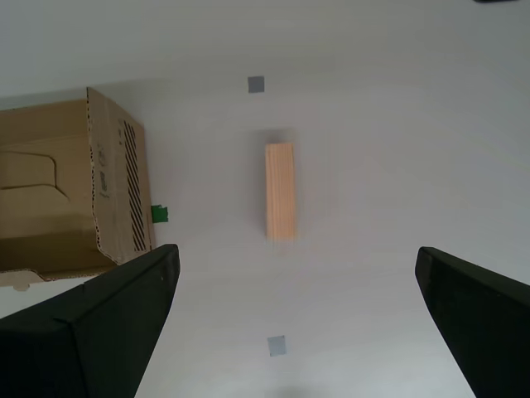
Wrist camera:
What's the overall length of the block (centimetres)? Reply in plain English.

The longest visible dimension of the block is 12.5 cm.

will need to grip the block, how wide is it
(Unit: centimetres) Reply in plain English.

The width of the block is 3.8 cm.

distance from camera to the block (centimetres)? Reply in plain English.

The distance between the lens and the block is 40.4 cm.

